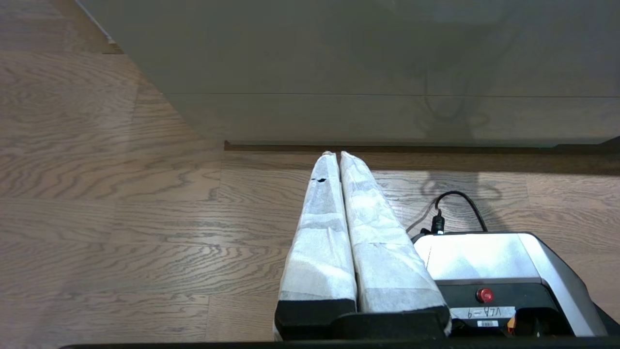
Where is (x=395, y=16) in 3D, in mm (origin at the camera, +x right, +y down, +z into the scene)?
(125, -237, 459)

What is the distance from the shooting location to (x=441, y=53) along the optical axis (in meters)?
0.53

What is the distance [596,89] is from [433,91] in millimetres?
325

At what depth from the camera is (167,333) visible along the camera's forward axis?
2.733 ft

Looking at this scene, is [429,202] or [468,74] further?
[429,202]

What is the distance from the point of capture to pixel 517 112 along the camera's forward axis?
0.72 m

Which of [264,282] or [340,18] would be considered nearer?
[340,18]

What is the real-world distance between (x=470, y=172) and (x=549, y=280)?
1.272 feet

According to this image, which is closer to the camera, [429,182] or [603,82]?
[603,82]

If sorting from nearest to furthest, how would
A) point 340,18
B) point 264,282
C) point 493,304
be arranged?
point 340,18, point 493,304, point 264,282

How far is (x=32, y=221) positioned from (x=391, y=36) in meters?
1.08

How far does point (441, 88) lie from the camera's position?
24.43 inches

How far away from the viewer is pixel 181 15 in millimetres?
461

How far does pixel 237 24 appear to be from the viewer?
1.572 feet

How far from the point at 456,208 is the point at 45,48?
1.43 m

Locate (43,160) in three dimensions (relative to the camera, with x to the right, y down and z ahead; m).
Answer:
(-0.817, -0.060, 0.968)

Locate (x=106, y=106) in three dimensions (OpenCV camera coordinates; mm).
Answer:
(-651, -235, 1011)

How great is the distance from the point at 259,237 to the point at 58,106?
0.78 m

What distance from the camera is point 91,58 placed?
105.6cm

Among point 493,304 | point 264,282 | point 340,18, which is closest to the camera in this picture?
point 340,18

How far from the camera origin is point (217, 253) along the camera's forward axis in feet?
2.91

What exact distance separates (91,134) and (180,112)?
47.4 centimetres

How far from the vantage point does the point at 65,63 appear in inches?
41.50
